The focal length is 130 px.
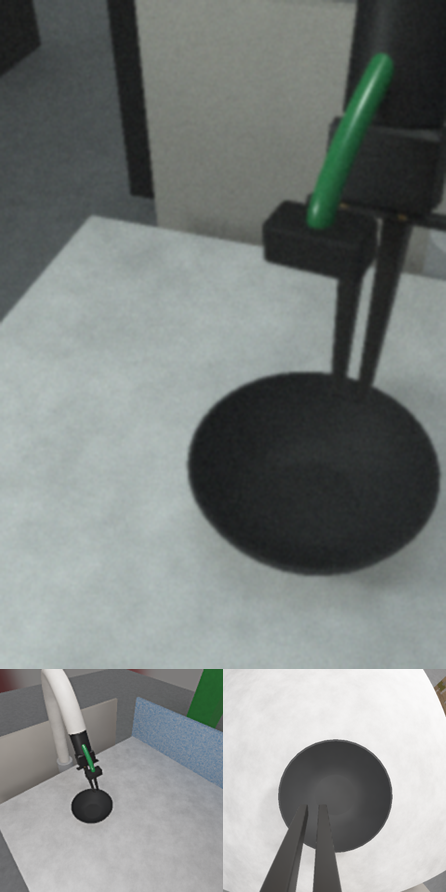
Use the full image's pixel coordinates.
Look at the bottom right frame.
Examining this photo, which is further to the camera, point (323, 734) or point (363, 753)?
point (323, 734)

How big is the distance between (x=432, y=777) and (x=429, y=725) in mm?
129

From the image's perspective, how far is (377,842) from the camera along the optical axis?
0.845ft

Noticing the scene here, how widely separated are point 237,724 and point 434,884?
8.652 feet

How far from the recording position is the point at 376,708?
25.7cm

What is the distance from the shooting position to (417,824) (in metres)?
0.259

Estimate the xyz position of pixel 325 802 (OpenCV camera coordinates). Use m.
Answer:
(-0.017, 0.041, 0.252)

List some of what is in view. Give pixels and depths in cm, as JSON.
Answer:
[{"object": "bowl", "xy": [339, 787], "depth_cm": 25.2}]

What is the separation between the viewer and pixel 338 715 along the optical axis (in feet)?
0.838

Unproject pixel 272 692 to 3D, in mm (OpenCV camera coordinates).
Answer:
(-146, -215, 253)

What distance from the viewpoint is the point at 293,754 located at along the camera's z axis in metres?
0.254

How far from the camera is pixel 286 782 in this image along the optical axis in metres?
0.209

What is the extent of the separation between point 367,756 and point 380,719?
0.372 ft

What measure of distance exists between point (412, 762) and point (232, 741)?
1.376 feet

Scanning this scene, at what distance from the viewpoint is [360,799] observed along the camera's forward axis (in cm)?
25.0

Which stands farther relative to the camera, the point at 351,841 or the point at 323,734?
the point at 323,734

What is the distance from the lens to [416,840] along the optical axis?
259mm
